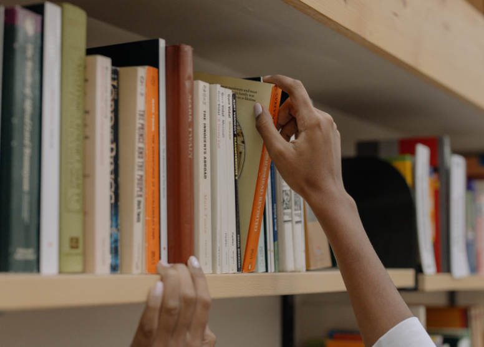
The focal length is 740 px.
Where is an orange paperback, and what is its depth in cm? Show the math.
Pixel: (152, 173)
Opposite edges: (150, 66), (152, 272)
Apparent span = √((152 − 150)² + (272 − 66)²) = 206 px
Actual span ≈ 20.2 cm
Distance = focal length × actual span ÷ apparent span = 740 × 20.2 ÷ 206 = 72.6 cm
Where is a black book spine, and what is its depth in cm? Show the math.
Pixel: (115, 173)
Opposite edges: (113, 67), (115, 273)
Apparent span = √((115 − 113)² + (273 − 67)²) = 206 px
Actual span ≈ 19.5 cm
Distance = focal length × actual span ÷ apparent span = 740 × 19.5 ÷ 206 = 70.0 cm
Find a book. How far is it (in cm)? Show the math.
Pixel: (72, 139)
Opposite edges: (72, 270), (73, 6)
Apparent span = √((73 − 72)² + (270 − 6)²) = 264 px
Actual span ≈ 23.7 cm
Distance = focal length × actual span ÷ apparent span = 740 × 23.7 ÷ 264 = 66.4 cm
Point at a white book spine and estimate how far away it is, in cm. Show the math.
Pixel: (163, 156)
Opposite edges: (161, 39), (163, 259)
Apparent span = √((163 − 161)² + (259 − 39)²) = 220 px
Actual span ≈ 22.1 cm
Distance = focal length × actual span ÷ apparent span = 740 × 22.1 ÷ 220 = 74.3 cm
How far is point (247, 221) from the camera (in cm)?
83.3
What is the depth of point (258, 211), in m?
0.847
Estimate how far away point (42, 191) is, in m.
0.636
